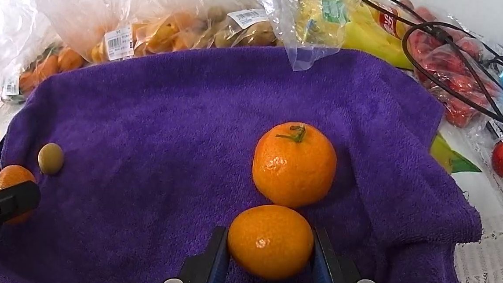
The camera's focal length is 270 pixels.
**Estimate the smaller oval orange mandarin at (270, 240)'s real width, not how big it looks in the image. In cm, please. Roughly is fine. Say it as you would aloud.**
three centimetres

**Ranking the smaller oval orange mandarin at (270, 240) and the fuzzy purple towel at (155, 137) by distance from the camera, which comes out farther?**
the fuzzy purple towel

